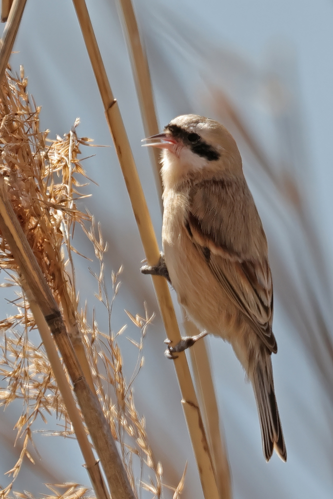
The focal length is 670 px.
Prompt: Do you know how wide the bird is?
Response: 1.6 inches

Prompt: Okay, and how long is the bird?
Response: 4.3 inches

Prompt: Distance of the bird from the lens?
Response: 8.1 inches

